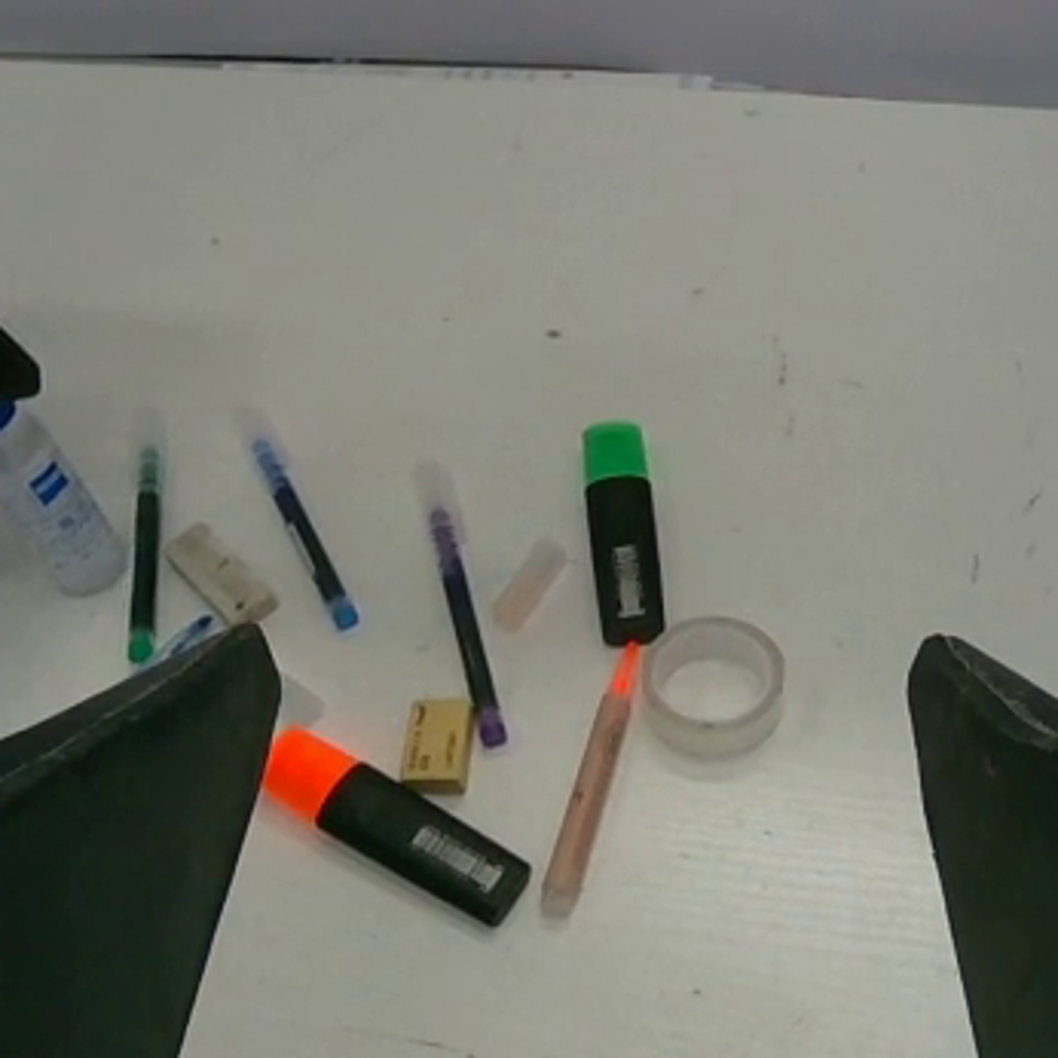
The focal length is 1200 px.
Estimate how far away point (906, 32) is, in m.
0.690
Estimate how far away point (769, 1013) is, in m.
0.370
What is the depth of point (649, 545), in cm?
47.4
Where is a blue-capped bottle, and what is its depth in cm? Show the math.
Location: (10, 451)
Edges: (5, 519), (74, 468)
Apparent span = √((74 − 5)² + (519 − 468)²) = 86 px
Physical span ≈ 3.2 cm
Depth = focal length × physical span / apparent span = 1200 × 3.2 / 86 = 44.7 cm
